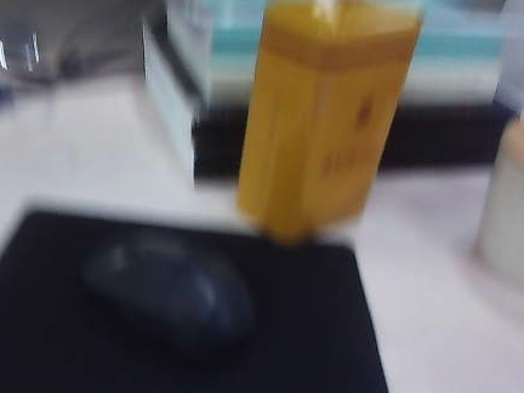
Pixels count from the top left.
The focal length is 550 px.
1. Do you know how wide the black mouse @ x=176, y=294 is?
Something like 5.4 centimeters.
